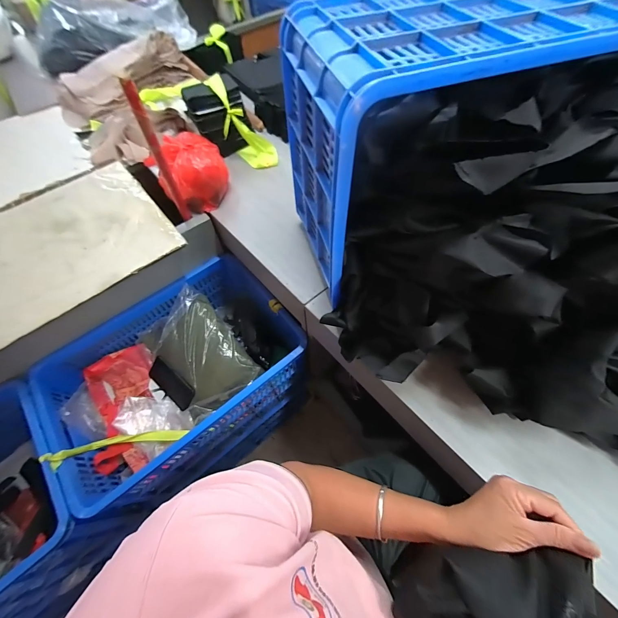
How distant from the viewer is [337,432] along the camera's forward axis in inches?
44.37

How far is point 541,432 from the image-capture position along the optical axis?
484mm

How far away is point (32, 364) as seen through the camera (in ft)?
2.295

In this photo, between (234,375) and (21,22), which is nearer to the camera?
(234,375)

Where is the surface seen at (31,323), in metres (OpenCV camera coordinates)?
(-0.584, 0.031, 0.606)

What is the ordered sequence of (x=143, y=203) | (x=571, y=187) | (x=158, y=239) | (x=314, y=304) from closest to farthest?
(x=571, y=187) < (x=314, y=304) < (x=158, y=239) < (x=143, y=203)

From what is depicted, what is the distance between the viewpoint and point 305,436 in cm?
116.5

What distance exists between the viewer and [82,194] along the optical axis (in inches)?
32.25

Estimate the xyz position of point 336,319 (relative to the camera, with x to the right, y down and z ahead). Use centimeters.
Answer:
(4.9, 1.8, 50.9)

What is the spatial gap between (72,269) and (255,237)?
1.432 feet

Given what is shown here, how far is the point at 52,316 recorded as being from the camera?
633 mm

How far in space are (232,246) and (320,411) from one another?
29.23 inches

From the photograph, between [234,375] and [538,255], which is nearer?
[538,255]

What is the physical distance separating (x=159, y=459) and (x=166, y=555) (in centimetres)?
52.5

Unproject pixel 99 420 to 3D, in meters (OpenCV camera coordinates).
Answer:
(-0.558, 0.296, 0.766)

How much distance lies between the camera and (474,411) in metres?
0.507

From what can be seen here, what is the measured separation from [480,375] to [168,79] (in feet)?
4.505

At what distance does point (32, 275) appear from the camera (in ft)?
2.296

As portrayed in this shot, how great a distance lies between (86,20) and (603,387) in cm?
196.5

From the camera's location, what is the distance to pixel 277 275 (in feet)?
2.264

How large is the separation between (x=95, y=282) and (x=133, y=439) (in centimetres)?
41.7

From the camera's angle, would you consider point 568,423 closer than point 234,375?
Yes

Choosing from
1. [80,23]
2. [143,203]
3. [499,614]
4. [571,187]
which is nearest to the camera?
[499,614]
